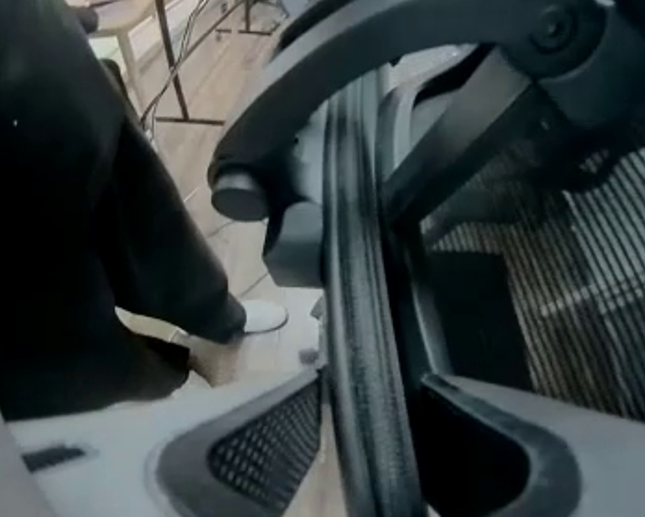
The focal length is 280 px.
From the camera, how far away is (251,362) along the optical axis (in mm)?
1009

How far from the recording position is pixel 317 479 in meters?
0.849

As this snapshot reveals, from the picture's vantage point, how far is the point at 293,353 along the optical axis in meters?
1.035

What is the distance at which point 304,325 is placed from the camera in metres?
1.086

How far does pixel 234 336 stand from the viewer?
104.0 centimetres
